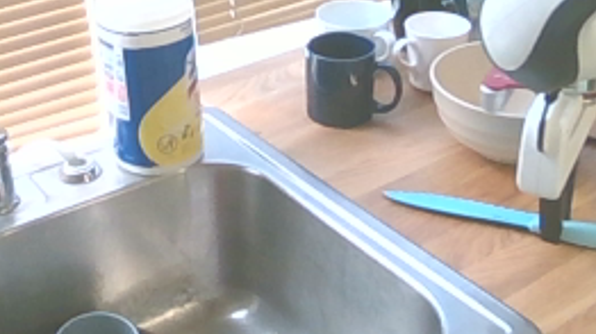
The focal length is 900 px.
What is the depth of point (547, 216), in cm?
85.3
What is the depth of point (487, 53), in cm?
68.9
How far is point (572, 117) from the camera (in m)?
0.764
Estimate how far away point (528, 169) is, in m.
0.765
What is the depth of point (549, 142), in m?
0.750
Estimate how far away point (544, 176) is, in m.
0.759
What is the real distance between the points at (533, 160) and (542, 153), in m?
0.010
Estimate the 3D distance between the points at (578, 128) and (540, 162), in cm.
7.4
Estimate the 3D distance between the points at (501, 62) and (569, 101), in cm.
14.0
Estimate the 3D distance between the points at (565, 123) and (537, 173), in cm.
4.9
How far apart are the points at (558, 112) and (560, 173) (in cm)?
5.2
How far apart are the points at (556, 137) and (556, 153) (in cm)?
1.4
